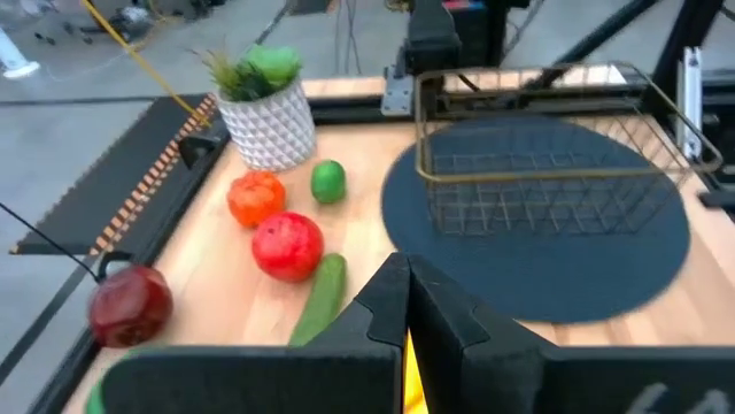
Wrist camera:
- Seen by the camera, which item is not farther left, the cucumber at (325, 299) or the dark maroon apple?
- The cucumber
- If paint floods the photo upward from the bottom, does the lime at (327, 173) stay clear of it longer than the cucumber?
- Yes
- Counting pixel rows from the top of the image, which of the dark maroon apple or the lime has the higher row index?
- The dark maroon apple
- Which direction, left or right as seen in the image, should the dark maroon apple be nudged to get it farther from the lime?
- Left
